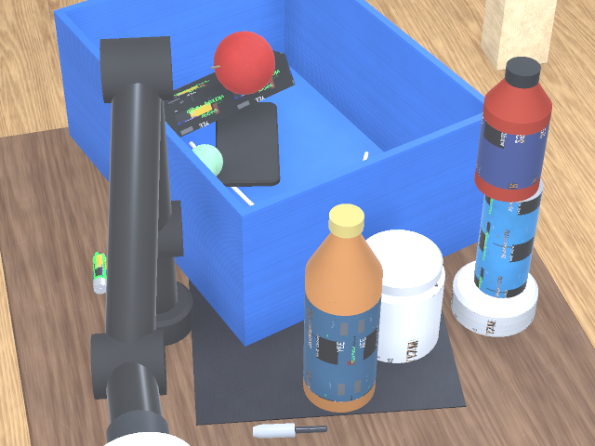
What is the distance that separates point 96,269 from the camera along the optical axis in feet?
4.542

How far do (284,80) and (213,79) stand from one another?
0.083 meters

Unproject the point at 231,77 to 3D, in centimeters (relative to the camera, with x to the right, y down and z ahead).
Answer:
(-7.2, -16.0, 148.1)

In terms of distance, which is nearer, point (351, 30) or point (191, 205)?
point (191, 205)

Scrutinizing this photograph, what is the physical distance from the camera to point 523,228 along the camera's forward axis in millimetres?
1263

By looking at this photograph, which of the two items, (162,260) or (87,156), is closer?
(162,260)

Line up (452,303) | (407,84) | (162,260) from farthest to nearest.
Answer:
(407,84) → (452,303) → (162,260)

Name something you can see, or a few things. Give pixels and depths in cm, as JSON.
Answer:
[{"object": "battery", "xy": [99, 272], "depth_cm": 138.0}, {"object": "jar", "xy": [408, 295], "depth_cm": 124.4}]

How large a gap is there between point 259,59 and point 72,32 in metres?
0.205

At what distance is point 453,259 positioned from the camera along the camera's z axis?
1.421 metres

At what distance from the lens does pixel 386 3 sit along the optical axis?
3.314m

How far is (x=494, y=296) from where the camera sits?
132.2cm

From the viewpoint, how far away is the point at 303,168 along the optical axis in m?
1.526

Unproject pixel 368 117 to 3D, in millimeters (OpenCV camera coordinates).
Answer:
(82, -122, 1552)

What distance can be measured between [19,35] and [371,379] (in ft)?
7.064

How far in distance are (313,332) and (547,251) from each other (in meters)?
1.513

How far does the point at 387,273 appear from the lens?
1.249m

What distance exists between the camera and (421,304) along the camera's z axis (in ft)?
4.109
